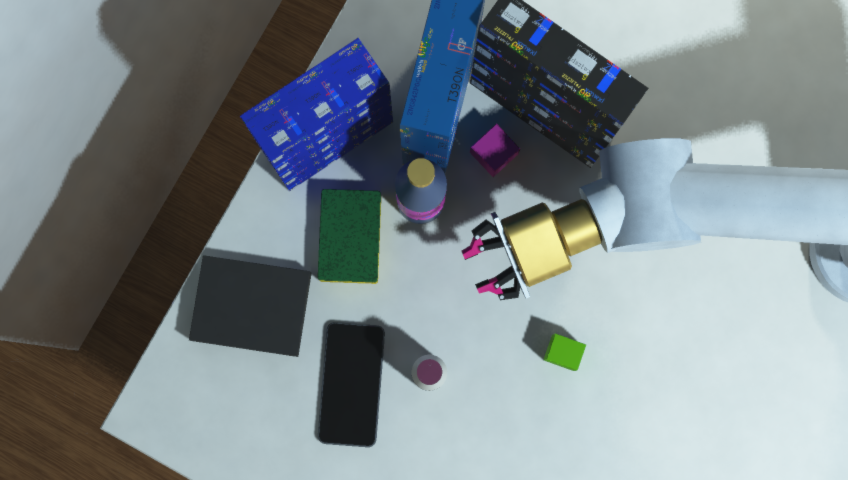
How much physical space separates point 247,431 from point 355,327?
18.4cm

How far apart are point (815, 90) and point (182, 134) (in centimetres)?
120.5

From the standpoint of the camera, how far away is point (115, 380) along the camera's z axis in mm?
2711

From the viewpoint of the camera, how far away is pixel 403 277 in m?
1.810

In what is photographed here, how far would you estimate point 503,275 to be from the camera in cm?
166.4

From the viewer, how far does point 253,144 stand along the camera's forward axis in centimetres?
276.0

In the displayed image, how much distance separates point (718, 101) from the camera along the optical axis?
1835 millimetres

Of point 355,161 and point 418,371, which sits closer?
point 418,371

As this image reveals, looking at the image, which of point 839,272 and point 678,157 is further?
point 839,272

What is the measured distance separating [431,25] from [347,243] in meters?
0.338

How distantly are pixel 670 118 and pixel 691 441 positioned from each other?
40.4 cm

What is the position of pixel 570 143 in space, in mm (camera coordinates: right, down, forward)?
(179, -118, 1773)

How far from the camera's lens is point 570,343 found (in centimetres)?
175.6

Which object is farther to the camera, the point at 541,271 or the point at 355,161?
the point at 355,161

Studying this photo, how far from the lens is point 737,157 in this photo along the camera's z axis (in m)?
1.828

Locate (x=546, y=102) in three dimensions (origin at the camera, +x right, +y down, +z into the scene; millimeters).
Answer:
(140, -157, 1664)

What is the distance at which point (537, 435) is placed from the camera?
179.0 centimetres
